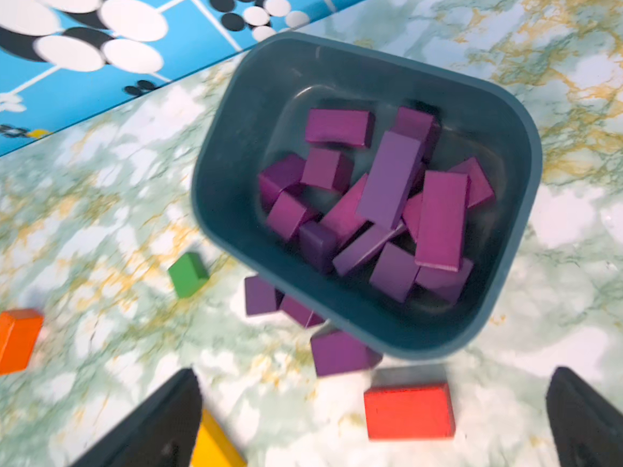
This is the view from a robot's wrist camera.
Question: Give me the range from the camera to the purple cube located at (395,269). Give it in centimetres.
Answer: About 24.9 centimetres

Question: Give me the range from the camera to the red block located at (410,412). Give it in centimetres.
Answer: About 24.5 centimetres

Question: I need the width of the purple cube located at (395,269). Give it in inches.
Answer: About 1.1 inches

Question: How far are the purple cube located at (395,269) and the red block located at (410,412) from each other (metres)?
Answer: About 0.091 metres

